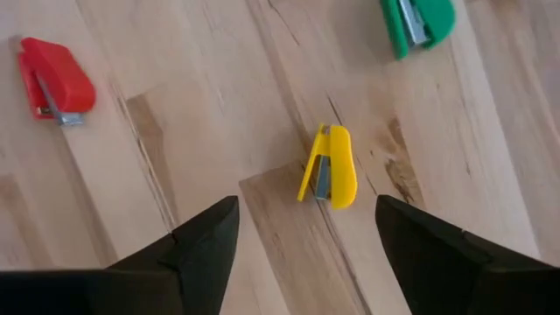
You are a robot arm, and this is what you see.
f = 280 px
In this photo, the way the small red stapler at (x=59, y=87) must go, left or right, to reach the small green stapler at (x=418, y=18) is right.
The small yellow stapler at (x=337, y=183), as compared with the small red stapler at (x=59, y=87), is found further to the right in the image.
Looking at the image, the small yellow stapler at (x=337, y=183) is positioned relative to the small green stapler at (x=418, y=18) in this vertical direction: down.
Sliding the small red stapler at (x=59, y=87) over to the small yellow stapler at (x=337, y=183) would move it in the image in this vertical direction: down.
